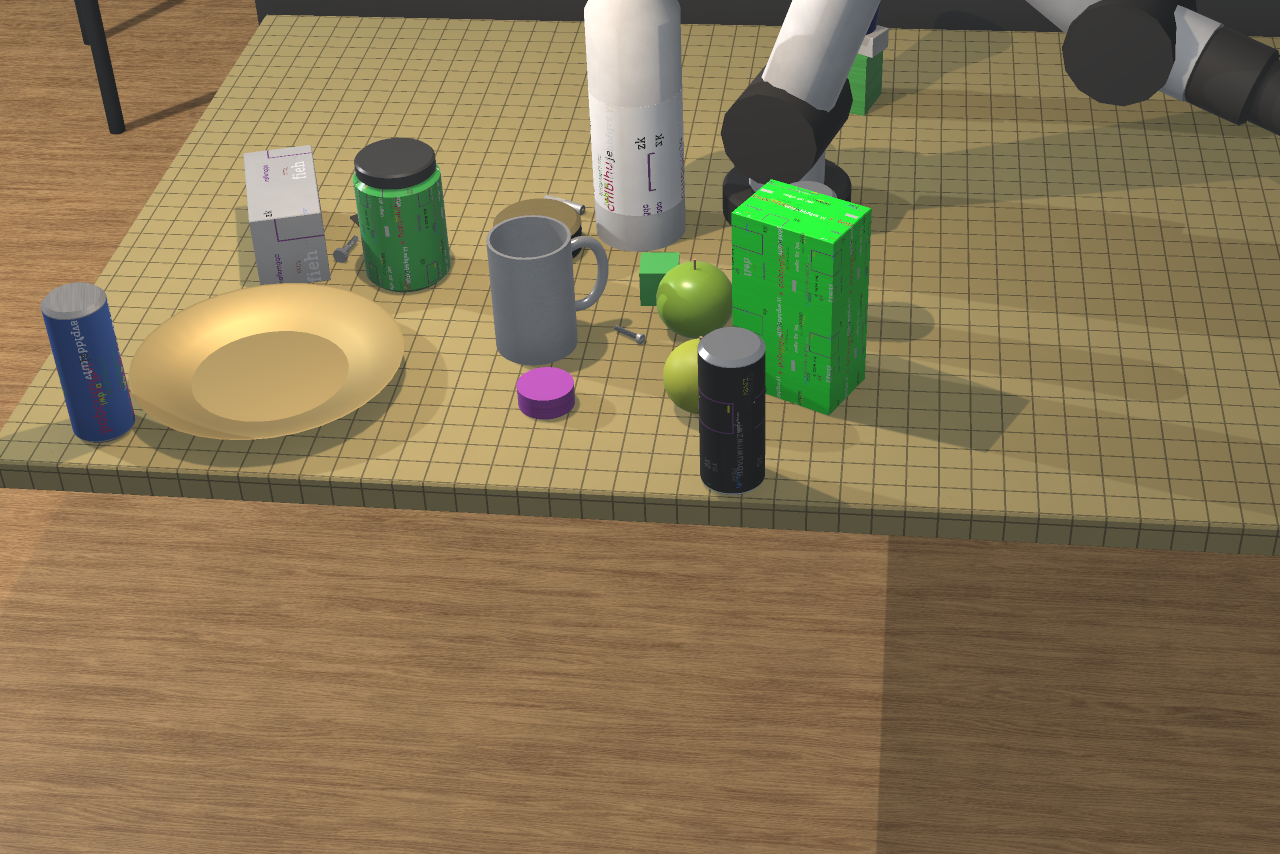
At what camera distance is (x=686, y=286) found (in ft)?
5.662

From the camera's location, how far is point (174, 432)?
168.0 cm

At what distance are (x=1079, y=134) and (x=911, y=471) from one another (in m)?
0.606

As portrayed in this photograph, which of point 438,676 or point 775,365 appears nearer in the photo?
point 775,365

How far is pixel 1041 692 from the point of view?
2.237m

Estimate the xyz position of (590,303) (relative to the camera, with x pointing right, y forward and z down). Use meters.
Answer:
(-0.045, 1.768, -0.112)

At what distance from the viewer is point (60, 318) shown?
1591 millimetres

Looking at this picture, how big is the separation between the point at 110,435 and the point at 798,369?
0.588 meters

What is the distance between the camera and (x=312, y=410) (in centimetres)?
169.0

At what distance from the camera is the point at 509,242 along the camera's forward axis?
1.740 meters

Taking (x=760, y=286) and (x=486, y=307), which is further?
(x=486, y=307)

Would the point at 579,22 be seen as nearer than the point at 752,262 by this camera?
No

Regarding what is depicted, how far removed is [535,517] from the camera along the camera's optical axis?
2.521 m

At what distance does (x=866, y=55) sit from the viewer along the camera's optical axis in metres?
2.056

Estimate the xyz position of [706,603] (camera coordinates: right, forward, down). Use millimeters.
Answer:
(81, 2377, 214)

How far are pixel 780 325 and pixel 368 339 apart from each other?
0.382 metres

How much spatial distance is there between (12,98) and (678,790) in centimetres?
206.6

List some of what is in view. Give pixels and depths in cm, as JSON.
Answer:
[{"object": "bolt", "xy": [343, 252], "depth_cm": 188.3}, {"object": "mug", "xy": [537, 287], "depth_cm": 169.3}]
